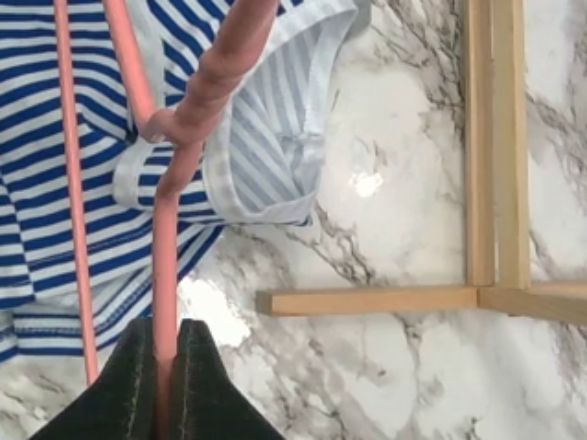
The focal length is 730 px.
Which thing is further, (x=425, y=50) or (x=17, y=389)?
(x=425, y=50)

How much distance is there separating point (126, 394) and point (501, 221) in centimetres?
34.5

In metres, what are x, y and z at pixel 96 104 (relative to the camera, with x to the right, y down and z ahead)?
(-0.089, -0.052, 0.320)

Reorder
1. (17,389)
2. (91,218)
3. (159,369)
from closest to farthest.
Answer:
(159,369) < (91,218) < (17,389)

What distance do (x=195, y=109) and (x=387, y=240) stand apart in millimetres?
339

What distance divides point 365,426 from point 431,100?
19.4cm

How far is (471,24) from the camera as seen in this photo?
43.6cm

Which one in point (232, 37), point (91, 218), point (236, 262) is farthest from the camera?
point (236, 262)

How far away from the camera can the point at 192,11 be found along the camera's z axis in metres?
0.336

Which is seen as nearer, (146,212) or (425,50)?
(146,212)

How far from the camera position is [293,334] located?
402 mm

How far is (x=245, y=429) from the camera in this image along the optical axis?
8.7 cm

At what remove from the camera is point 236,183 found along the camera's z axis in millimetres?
292

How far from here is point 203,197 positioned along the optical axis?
291mm

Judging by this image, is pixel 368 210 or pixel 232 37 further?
pixel 368 210

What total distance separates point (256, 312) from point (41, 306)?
4.69 inches

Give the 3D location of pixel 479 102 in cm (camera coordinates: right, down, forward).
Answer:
(10.6, -6.8, 43.4)

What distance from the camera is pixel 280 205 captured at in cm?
32.5

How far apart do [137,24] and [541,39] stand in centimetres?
26.6

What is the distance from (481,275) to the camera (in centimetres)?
42.9

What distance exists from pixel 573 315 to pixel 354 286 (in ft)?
0.376

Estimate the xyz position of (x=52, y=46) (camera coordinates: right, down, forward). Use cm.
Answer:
(-10.7, -7.7, 31.2)

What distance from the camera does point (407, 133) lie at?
434 millimetres
